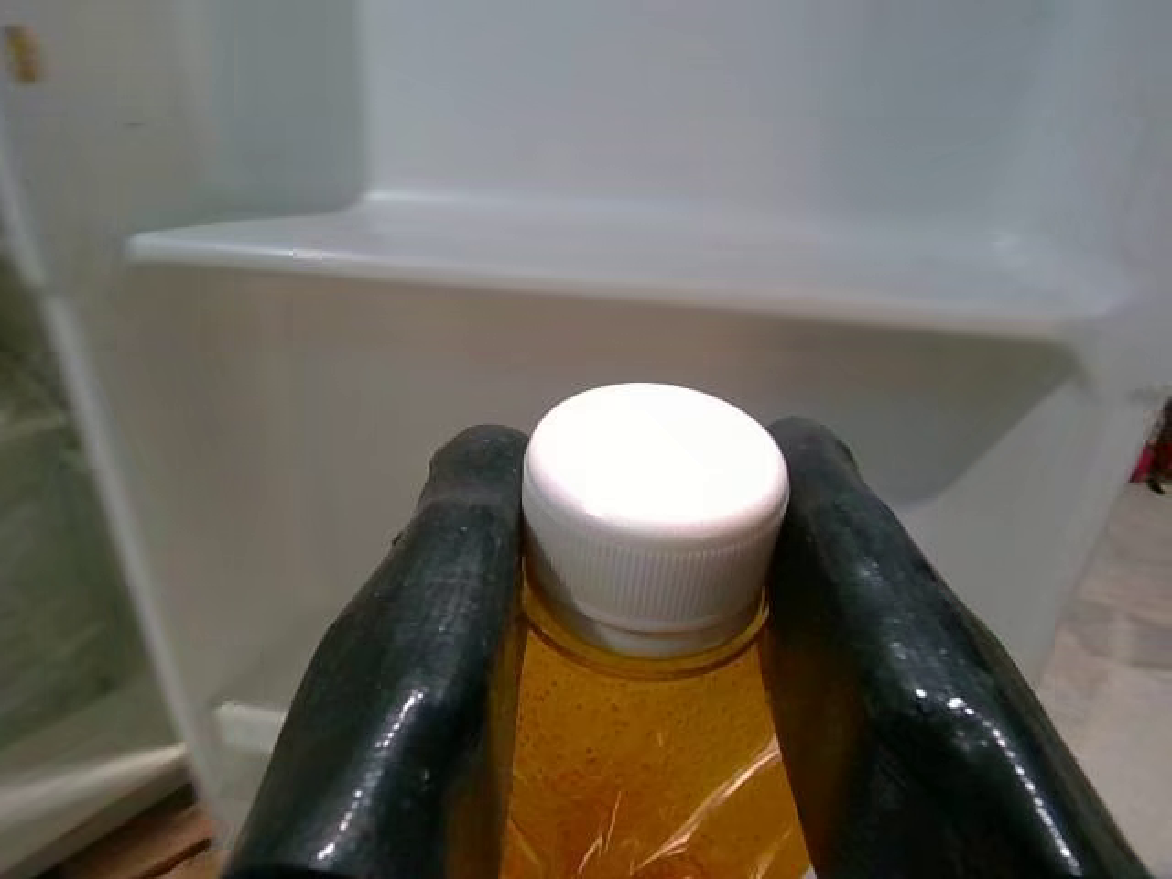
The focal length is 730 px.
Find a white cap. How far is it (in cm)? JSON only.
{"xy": [654, 504], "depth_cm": 7.0}
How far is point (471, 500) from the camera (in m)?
0.072
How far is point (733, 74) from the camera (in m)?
0.232
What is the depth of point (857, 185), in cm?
23.7
